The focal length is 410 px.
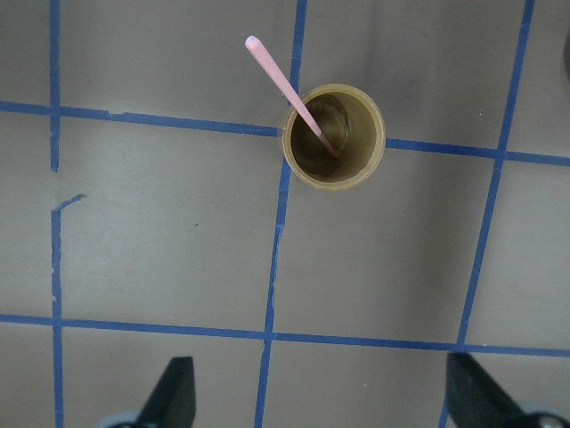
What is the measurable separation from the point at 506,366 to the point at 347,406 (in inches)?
8.05

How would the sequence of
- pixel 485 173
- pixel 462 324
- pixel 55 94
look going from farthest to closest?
1. pixel 462 324
2. pixel 485 173
3. pixel 55 94

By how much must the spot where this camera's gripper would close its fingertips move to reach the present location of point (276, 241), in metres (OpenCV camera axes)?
(-0.023, -0.027, 0.305)

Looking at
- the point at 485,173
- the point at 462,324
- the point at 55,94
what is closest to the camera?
the point at 55,94

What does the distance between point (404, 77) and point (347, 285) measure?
0.24 meters

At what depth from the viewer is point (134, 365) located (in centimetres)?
48.8

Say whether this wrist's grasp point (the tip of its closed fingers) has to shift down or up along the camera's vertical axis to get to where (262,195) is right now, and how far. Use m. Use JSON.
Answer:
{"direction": "up", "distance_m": 0.078}

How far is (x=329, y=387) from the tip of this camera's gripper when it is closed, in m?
0.38

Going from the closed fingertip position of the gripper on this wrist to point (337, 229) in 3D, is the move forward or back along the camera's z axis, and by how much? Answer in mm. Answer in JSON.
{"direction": "forward", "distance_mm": 306}

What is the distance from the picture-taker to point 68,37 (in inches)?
16.06

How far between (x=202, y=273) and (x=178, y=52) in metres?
0.24

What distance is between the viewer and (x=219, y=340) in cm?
48.7

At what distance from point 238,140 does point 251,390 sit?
30.0cm

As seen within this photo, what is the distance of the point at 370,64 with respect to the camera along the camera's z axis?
0.43 meters

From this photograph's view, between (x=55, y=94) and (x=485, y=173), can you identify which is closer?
(x=55, y=94)

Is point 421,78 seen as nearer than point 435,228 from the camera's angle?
Yes

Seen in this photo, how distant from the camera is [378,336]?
49.8 centimetres

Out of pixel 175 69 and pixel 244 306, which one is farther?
pixel 244 306

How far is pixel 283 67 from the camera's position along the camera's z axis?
0.43 m

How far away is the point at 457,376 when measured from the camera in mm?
136

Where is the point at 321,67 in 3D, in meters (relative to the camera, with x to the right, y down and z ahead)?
(0.036, -0.151, 0.427)

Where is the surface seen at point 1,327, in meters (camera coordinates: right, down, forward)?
(-0.325, 0.129, 0.469)

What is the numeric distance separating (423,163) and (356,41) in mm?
148

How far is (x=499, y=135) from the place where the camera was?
1.485 ft

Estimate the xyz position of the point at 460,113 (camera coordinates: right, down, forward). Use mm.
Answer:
(187, -108, 445)

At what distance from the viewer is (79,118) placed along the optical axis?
42.5cm

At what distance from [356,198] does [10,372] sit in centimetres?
45.0
